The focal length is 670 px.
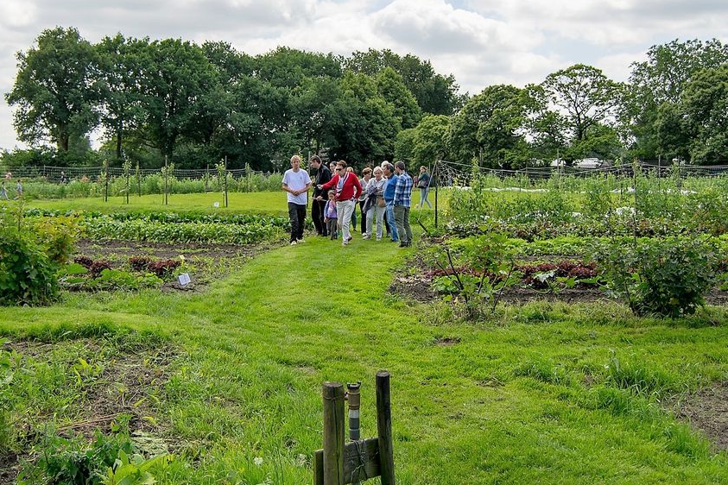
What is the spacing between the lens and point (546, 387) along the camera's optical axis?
569cm

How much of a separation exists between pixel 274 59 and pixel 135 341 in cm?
5997

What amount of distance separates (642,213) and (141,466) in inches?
595

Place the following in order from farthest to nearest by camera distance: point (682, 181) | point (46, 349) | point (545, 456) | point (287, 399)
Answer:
point (682, 181), point (46, 349), point (287, 399), point (545, 456)

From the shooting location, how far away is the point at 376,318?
810cm

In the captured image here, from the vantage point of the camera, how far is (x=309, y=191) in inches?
603

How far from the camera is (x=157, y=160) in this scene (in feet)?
179

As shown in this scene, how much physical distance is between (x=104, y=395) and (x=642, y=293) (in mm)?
5716

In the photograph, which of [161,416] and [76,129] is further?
[76,129]

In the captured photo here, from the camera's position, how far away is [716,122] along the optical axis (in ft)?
145

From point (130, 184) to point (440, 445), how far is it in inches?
1200

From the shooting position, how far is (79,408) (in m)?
4.86

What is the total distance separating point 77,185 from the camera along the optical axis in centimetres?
3325

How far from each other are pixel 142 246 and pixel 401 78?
6137 centimetres

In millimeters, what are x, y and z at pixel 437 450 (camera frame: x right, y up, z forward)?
(485, -1384, 4616)

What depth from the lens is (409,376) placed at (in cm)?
606

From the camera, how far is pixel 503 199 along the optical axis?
1745 centimetres

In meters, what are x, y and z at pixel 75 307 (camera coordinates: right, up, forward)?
(-3.60, -0.81, 8.25)

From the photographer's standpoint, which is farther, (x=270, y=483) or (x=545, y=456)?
(x=545, y=456)

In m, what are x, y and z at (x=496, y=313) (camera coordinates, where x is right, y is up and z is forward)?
(1.56, -0.83, 8.04)

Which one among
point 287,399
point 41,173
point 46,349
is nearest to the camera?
point 287,399

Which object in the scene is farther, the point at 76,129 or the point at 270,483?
the point at 76,129

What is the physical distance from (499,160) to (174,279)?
3932 cm
